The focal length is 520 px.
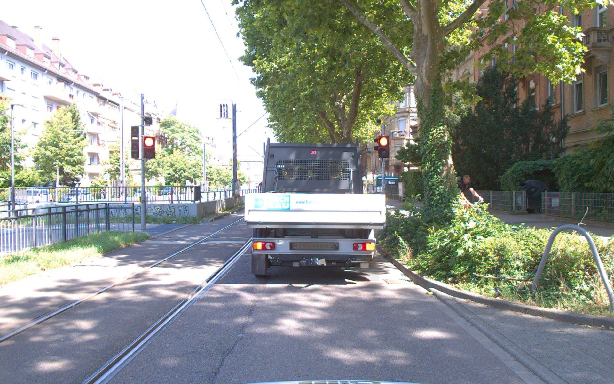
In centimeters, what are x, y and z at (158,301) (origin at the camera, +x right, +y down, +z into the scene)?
(-203, 142, 682)

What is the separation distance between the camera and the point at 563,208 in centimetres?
1962

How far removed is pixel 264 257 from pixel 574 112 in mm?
26436

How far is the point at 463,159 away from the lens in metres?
28.1

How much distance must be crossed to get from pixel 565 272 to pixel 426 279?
2.09 meters

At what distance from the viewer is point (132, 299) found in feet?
23.1

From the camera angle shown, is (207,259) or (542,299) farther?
(207,259)

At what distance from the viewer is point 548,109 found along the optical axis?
27392mm

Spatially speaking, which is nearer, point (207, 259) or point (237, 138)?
point (207, 259)

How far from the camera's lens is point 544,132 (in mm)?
26970

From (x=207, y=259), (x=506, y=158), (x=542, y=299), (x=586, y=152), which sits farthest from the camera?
(x=506, y=158)

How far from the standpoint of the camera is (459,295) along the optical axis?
7113mm

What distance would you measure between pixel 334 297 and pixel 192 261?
4.33m

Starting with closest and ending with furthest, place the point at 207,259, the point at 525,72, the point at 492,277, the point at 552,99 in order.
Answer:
the point at 492,277 < the point at 207,259 < the point at 525,72 < the point at 552,99

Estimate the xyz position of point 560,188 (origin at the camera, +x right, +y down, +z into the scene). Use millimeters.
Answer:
(9322, -30, 19379)

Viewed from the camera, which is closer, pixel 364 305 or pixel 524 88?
pixel 364 305

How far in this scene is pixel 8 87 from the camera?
5553cm

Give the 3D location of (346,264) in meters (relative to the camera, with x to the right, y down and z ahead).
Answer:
(0.59, 1.23, 8.84)

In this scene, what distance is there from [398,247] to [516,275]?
4.12 m

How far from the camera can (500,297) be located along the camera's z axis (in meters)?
6.71

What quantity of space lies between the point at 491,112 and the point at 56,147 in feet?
127

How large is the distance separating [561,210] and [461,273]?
12717 mm

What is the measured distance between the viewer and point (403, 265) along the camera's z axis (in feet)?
31.9
